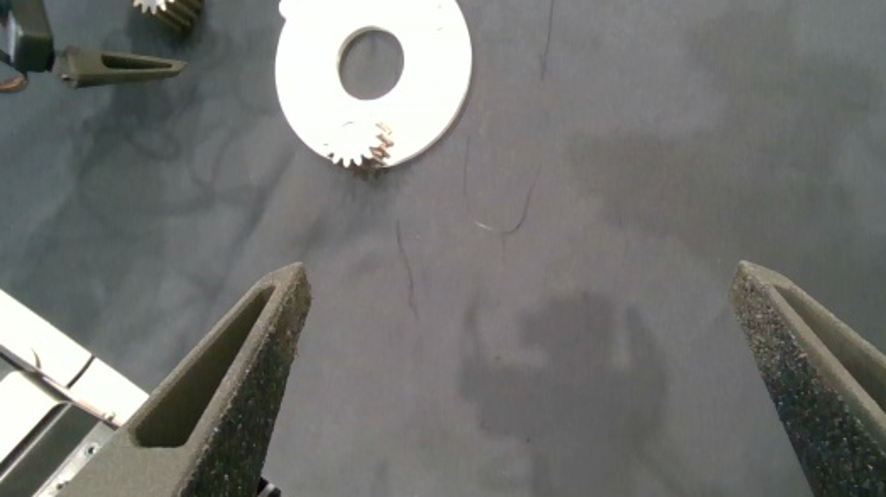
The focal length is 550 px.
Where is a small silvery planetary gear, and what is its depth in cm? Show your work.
Position in the image: (357, 146)
Edge pixels: (325, 143), (389, 148)
Span in the image = √((389 − 325)² + (148 − 143)²) = 64 px
Actual span ≈ 4.3 cm
Depth = focal length × actual span ÷ span in the image = 550 × 4.3 ÷ 64 = 37.0 cm
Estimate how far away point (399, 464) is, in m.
0.378
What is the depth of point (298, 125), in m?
0.382
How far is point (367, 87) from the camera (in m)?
0.377
